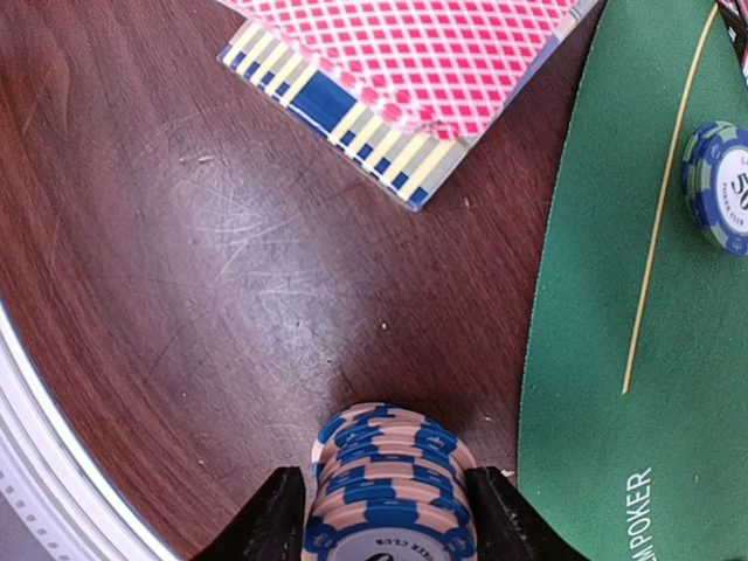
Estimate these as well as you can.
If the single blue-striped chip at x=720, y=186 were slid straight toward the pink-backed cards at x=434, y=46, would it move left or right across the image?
Left.
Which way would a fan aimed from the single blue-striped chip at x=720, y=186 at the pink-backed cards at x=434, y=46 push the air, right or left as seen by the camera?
Left.
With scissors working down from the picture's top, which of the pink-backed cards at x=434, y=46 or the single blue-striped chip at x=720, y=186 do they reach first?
The pink-backed cards.
